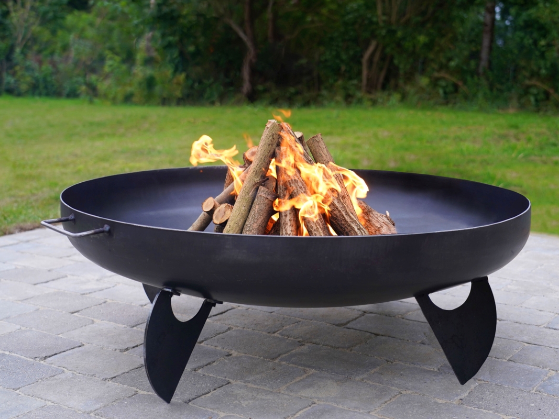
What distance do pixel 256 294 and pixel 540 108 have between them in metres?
7.73

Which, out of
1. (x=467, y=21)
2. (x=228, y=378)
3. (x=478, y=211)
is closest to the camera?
(x=228, y=378)

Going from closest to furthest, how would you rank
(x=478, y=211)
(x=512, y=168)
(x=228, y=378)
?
1. (x=228, y=378)
2. (x=478, y=211)
3. (x=512, y=168)

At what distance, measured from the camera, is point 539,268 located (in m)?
3.21

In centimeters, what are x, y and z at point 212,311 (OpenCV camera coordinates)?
(-29, 44, 268)

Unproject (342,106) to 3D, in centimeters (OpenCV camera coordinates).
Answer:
(98, -160, 959)

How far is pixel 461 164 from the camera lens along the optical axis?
5890 mm

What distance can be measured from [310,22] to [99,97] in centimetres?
462

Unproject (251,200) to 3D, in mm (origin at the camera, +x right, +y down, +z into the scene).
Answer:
(-94, -31, 2107)

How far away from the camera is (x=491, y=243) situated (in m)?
1.80

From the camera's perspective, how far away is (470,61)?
9.15 meters

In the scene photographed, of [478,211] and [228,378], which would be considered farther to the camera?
[478,211]

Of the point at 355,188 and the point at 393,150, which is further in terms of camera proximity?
the point at 393,150

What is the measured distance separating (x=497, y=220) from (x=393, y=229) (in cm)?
39

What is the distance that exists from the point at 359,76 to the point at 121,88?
461cm

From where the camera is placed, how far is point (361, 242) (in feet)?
5.37

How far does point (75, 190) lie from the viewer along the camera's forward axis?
235cm

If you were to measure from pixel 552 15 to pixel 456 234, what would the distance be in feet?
25.5

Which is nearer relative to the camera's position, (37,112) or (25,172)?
(25,172)

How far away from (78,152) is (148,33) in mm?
6132

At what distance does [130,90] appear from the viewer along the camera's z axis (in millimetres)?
11579

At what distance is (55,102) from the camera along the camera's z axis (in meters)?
12.0

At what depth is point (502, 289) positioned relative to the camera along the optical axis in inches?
115
